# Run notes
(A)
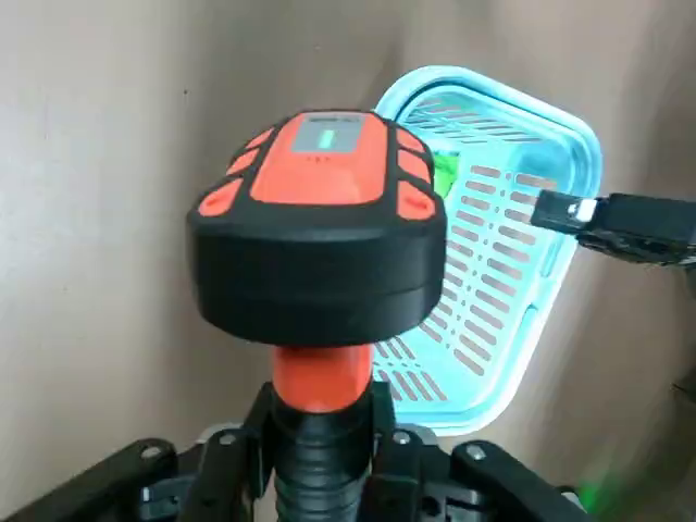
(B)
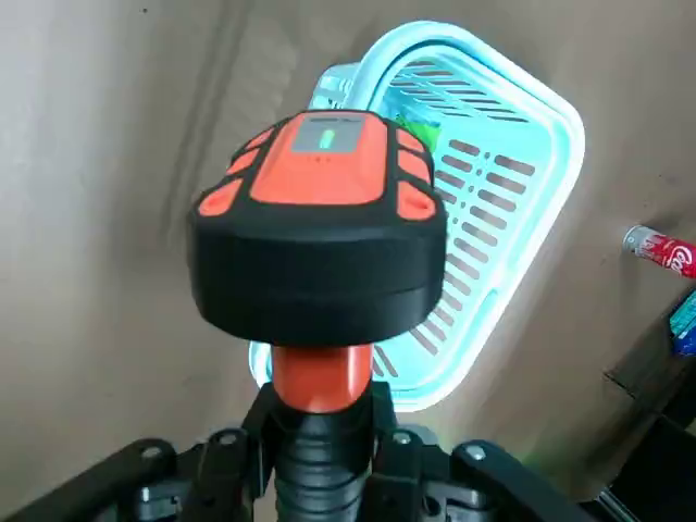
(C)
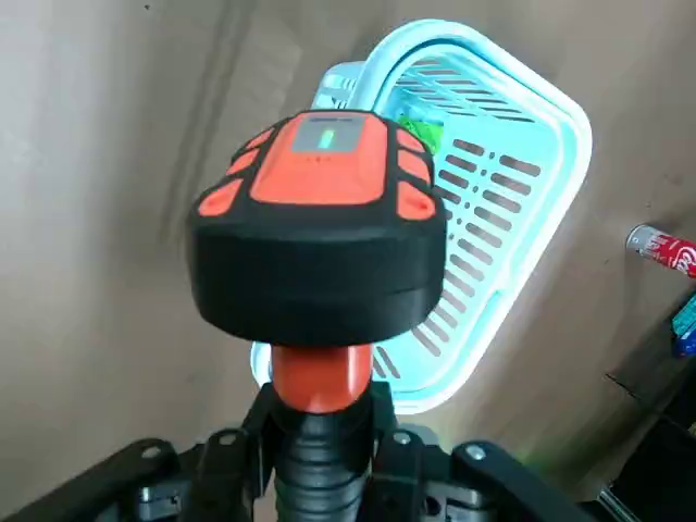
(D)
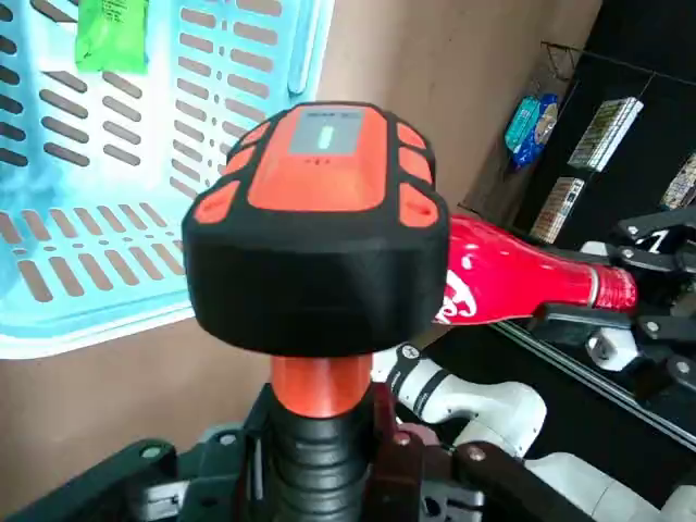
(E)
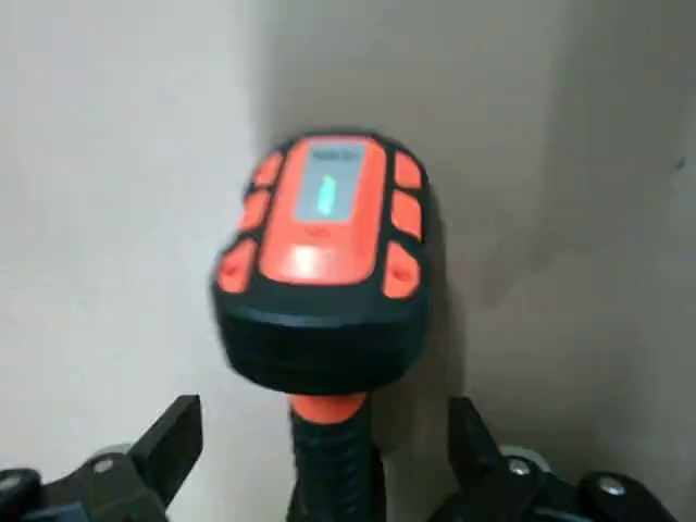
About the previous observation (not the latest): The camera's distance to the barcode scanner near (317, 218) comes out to 3.8 inches.
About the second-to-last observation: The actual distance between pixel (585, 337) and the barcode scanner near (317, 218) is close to 7.5 inches.
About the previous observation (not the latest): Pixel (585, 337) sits 8.8 inches from the camera.
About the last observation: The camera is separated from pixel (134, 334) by 9.1 inches.
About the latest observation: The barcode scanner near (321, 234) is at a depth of 4.8 inches.
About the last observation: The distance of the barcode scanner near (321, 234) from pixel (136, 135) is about 4.8 inches.
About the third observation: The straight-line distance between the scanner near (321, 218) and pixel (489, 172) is 15.0 inches.
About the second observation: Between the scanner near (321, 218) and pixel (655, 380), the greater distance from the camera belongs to pixel (655, 380).
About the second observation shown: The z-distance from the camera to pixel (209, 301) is 4.0 inches.
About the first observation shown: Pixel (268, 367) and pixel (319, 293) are 18.4 inches apart.
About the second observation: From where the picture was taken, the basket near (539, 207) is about 15.1 inches away.
